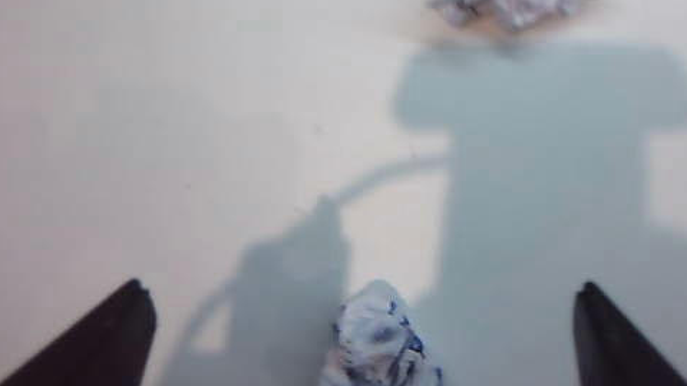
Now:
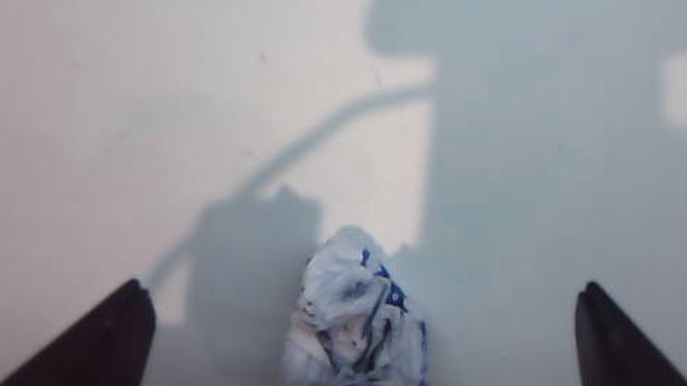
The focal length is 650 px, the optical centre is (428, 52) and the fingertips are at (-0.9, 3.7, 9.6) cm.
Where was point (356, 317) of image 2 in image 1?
[385, 358]
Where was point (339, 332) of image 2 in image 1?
[367, 371]
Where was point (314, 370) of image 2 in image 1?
out of view
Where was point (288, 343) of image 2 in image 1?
[322, 378]
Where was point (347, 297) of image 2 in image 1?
[376, 341]
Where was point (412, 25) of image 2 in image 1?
[441, 107]
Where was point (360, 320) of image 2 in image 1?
[388, 361]
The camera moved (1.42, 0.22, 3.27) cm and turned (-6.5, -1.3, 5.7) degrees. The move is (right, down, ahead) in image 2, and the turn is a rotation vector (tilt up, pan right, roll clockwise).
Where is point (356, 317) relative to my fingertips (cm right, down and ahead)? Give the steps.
Match in image 1: (385, 358)
Lens distortion: small
Corrected for the turn = (385, 358) rotated by (6.5, 1.3, -5.7) degrees = (427, 274)
Shift in x = 427 - 356 = 71 px
Pixels from centre = 427 - 428 = -1 px
Depth = (focal length × move right - pixels from centre × move ahead) / shift = (650 × 1.42 - (-1) × 3.27) / 71 = (923 - (-3.27)) / 71 = 926.27 / 71 = 13.0 cm
Right of the camera = (x - centre x) × depth / focal length = (356 - 428) × 13.0 / 650 = -1.4 cm
Down from the camera = (y - centre y) × depth / focal length = (317 - 52) × 13.0 / 650 = 5.3 cm
From the fingertips = (right, down, depth) - fingertips = (-1.4, 5.3, 13.0) - (-0.9, 3.7, 9.6) = (-0.5, 1.6, 3.4) cm
Would the fingertips close on that exact spot? no
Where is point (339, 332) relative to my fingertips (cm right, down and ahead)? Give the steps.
Match in image 1: (367, 371)
Lens distortion: small
Corrected for the turn = (367, 371) rotated by (6.5, 1.3, -5.7) degrees = (411, 287)
Shift in x = 411 - 339 = 72 px
Pixels from centre = 411 - 428 = -17 px
Depth = (focal length × move right - pixels from centre × move ahead) / shift = (650 × 1.42 - (-17) × 3.27) / 72 = (923 - (-55.59)) / 72 = 978.59 / 72 = 13.6 cm
Right of the camera = (x - centre x) × depth / focal length = (339 - 428) × 13.6 / 650 = -1.9 cm
Down from the camera = (y - centre y) × depth / focal length = (332 - 52) × 13.6 / 650 = 5.9 cm
From the fingertips = (right, down, depth) - fingertips = (-1.9, 5.9, 13.6) - (-0.9, 3.7, 9.6) = (-1.0, 2.2, 4.0) cm
Would the fingertips close on that exact spot? no
